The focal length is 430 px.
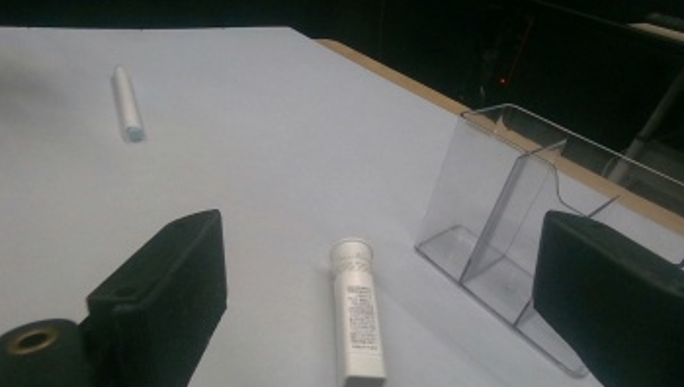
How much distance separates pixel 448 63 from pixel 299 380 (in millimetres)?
1863

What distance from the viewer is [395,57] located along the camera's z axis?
1.719 meters

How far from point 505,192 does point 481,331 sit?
83 mm

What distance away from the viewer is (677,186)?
8.67 inches

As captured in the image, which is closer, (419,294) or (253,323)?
(253,323)

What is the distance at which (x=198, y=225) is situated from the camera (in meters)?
0.083

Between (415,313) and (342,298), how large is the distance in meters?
0.054

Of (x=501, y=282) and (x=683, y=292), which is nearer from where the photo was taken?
(x=683, y=292)

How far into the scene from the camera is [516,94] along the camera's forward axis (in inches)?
81.30

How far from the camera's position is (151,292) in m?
0.062

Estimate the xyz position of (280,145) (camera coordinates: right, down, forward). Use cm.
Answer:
(-5.6, -4.3, 38.7)

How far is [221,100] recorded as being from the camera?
0.444 m

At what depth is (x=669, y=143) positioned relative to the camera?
1539 mm

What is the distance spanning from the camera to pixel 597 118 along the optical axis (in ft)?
5.833

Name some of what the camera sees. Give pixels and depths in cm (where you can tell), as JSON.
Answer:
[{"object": "short white tube", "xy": [356, 317], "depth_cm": 20.9}, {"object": "clear plastic organiser", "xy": [509, 219]}]

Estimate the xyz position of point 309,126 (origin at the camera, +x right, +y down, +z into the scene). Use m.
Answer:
(-0.033, -0.068, 0.433)

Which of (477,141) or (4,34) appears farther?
(4,34)

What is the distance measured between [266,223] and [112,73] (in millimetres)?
290
